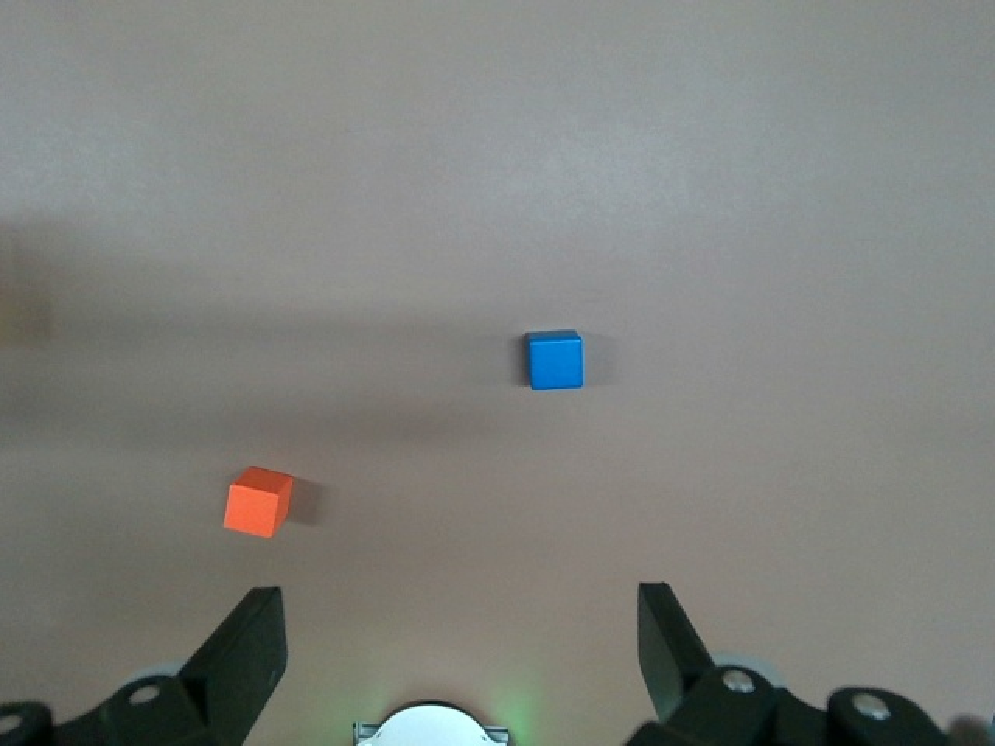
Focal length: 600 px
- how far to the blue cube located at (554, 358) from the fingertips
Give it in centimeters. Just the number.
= 42
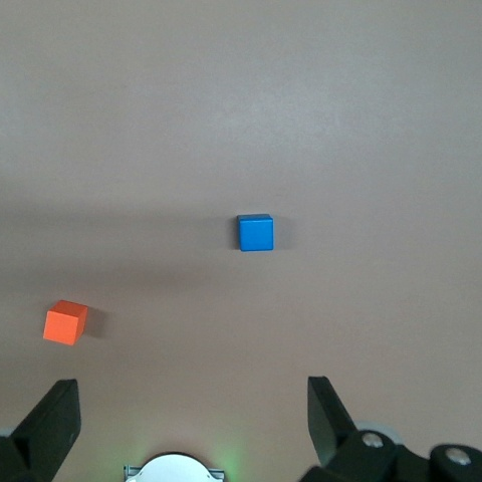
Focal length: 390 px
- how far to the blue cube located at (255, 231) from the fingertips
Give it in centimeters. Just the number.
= 43
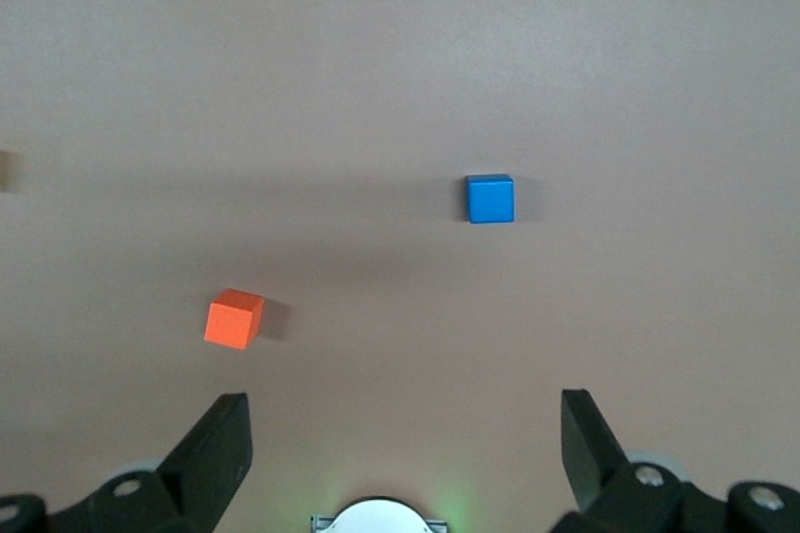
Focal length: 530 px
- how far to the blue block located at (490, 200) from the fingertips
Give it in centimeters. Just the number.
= 44
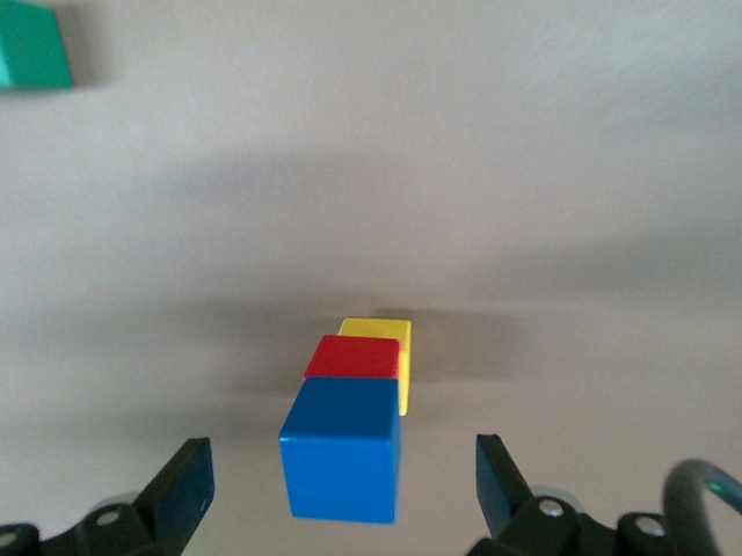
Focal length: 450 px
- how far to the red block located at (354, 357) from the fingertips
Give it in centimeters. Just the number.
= 10
